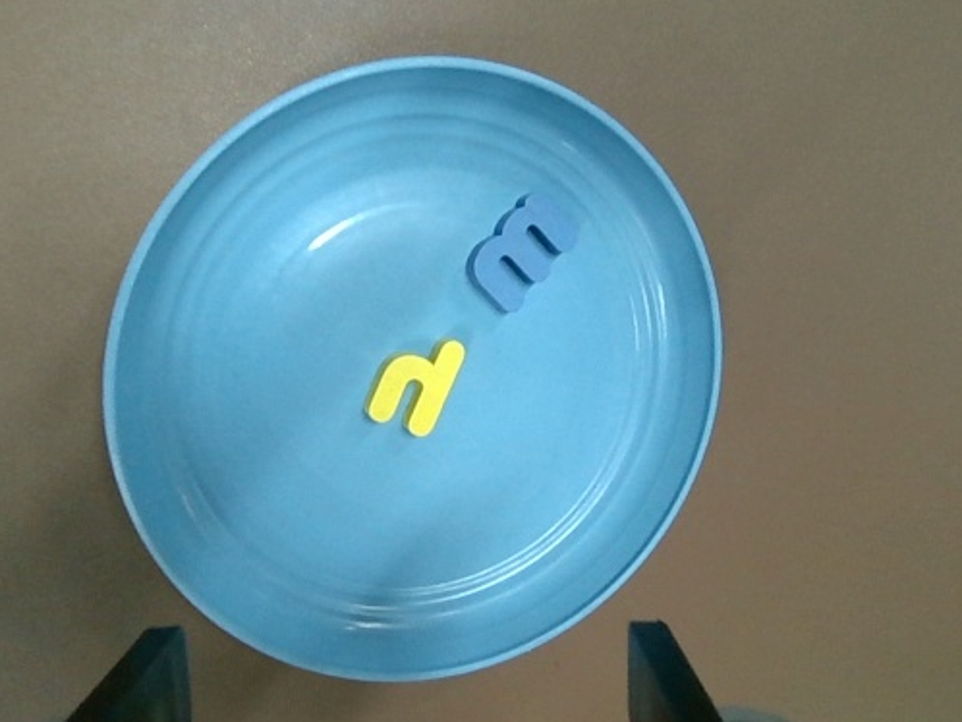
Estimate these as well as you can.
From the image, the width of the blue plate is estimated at 8 in.
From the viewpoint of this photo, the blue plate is 10 in away.
